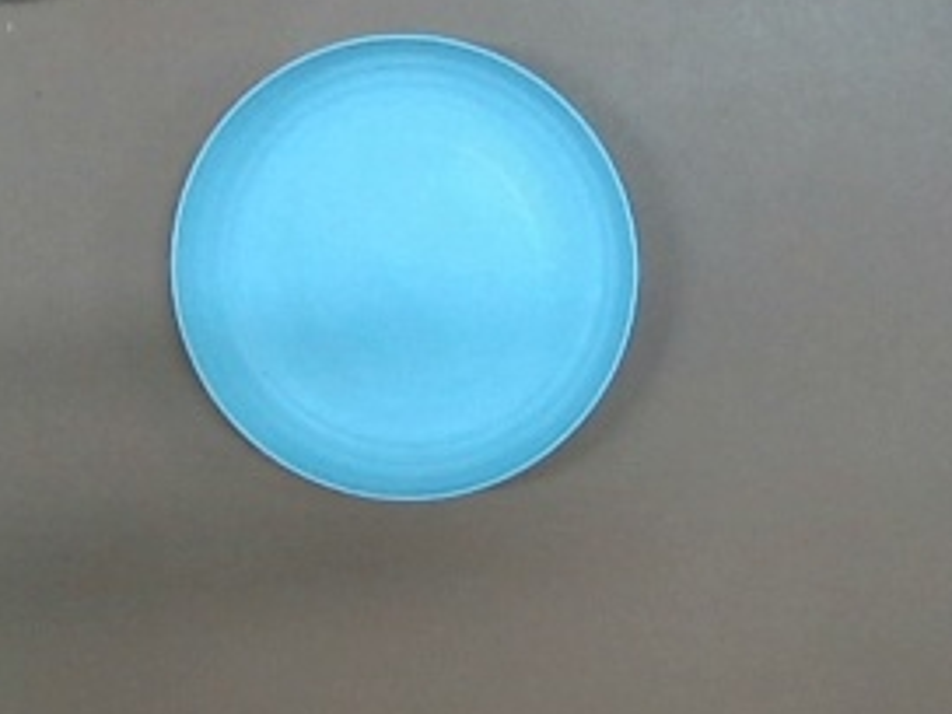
For my lab report, what is the width of the blue plate at (400, 239)? Answer in centimetres. Digits only.

20.2

Let me know the depth of the blue plate at (400, 239). Answer in centimetres. Digits only.

59.4

